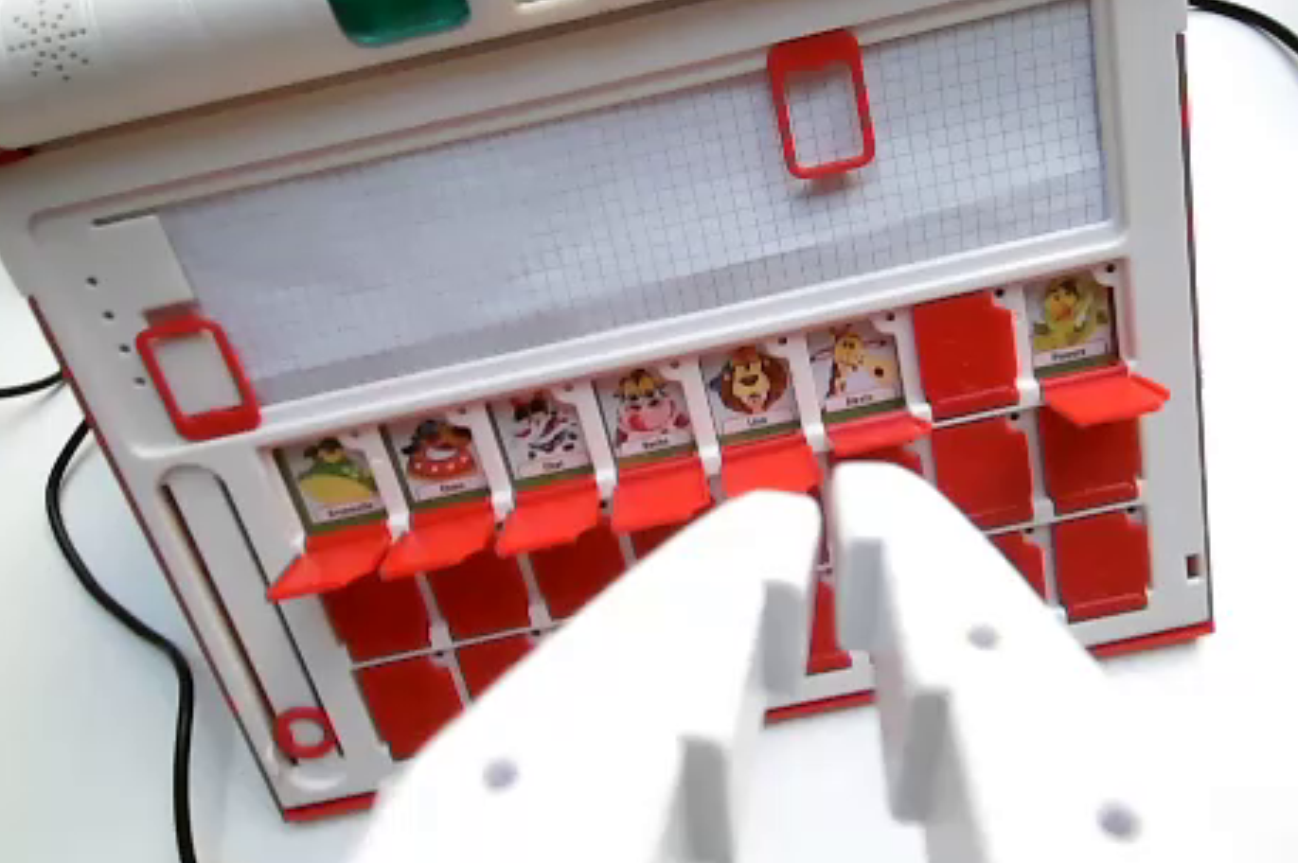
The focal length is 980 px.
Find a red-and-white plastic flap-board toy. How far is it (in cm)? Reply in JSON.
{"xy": [421, 330], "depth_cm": 26.9}
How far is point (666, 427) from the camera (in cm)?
28.5
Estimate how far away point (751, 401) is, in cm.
28.5
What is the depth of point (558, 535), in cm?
26.5
